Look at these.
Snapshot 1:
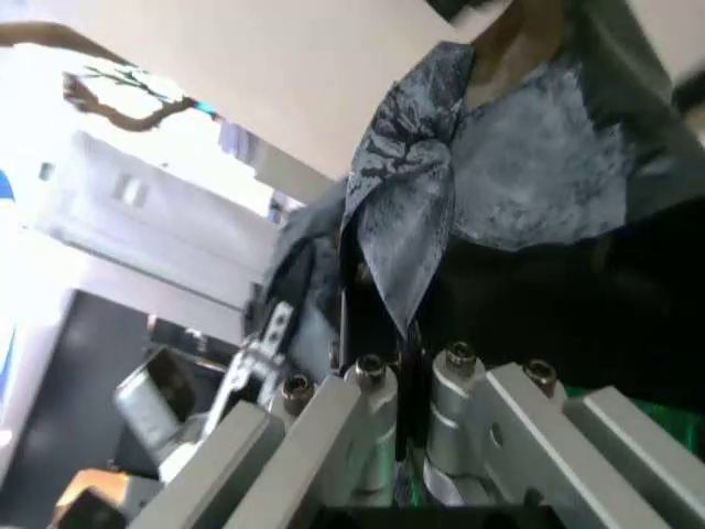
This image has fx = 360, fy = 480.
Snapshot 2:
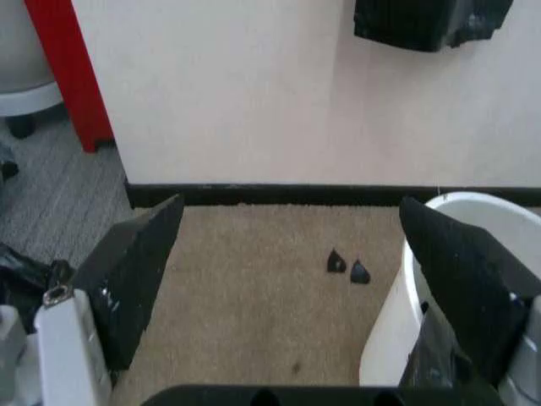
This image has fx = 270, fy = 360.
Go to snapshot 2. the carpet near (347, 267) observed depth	24.8 inches
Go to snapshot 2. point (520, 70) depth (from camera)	21.2 inches
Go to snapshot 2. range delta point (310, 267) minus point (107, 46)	6.1 inches
